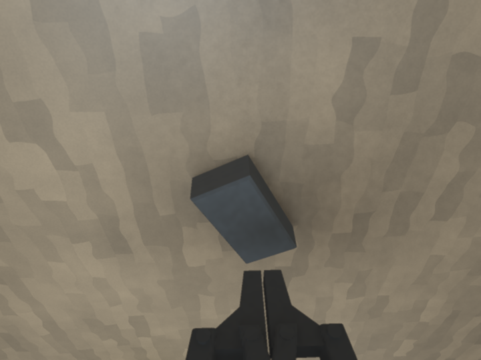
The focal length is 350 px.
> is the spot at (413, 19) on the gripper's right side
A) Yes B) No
A
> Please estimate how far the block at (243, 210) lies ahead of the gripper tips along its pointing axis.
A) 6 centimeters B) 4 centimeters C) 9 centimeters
B
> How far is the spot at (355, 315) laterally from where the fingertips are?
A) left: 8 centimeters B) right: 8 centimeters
B
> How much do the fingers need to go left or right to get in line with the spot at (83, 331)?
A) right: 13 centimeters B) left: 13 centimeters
B
